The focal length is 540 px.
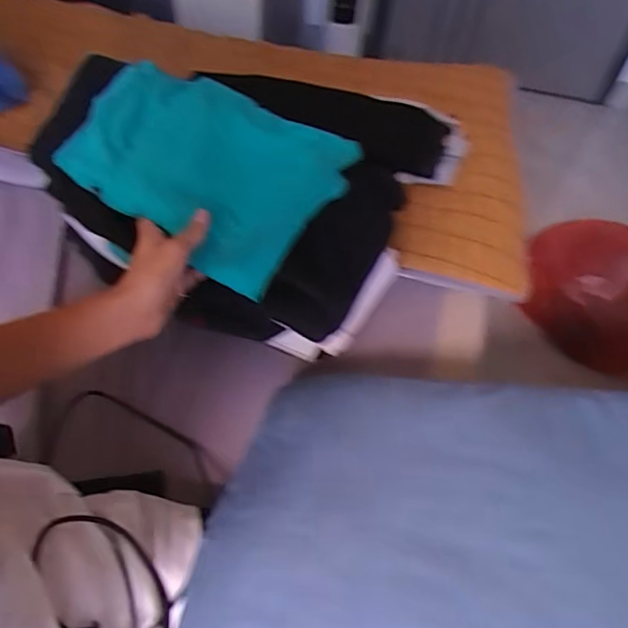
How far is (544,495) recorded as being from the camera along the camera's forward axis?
41.9 centimetres

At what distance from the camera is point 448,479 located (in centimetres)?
43.6

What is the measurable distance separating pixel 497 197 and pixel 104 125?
0.609m

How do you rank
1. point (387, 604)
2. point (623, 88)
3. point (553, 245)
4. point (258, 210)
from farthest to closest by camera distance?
point (623, 88), point (553, 245), point (258, 210), point (387, 604)

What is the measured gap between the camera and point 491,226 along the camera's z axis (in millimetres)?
849

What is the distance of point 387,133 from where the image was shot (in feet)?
3.350

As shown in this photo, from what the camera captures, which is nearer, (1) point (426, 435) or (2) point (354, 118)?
(1) point (426, 435)

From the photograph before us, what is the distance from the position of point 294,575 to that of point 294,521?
4.4 centimetres

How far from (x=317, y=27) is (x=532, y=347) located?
1299mm

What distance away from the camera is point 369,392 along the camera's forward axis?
51.1cm

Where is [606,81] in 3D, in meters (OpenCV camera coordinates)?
(1.107, -0.880, 2.033)

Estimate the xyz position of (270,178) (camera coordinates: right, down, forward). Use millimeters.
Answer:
(-47, -147, 583)

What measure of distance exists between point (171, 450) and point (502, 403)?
0.365m

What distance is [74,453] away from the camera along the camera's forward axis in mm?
587

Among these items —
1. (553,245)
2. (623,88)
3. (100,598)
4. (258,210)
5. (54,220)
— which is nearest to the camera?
(100,598)

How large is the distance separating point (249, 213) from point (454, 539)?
0.363 m

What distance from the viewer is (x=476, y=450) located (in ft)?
1.485

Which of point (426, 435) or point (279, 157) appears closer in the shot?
point (426, 435)

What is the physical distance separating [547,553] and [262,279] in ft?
1.140

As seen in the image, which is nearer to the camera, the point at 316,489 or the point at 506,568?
the point at 506,568

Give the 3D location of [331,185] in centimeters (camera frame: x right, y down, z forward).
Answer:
(2.0, -14.6, 61.4)

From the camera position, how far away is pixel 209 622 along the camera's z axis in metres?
0.382

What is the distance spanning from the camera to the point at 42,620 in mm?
361
